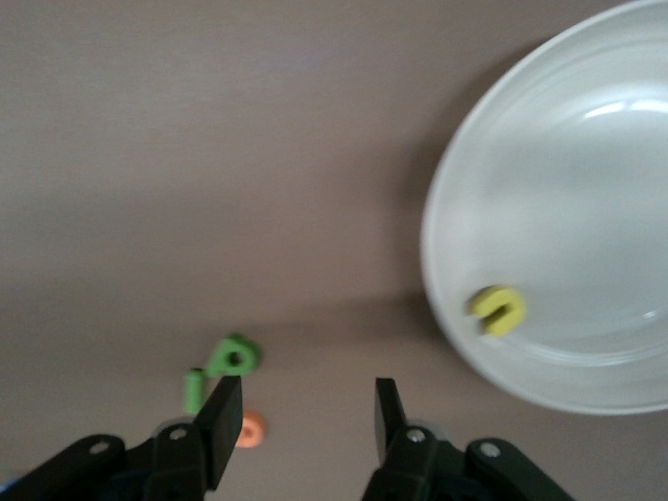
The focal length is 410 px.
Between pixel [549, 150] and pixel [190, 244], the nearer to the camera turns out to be pixel [549, 150].
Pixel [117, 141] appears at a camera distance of 22cm.
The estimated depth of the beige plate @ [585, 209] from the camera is 20cm.
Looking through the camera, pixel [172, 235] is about 23cm away.
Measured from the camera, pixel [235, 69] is 20cm away.
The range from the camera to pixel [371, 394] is 25cm.
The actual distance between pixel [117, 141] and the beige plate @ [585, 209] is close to 25cm.
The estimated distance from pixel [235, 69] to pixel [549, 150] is 16cm.
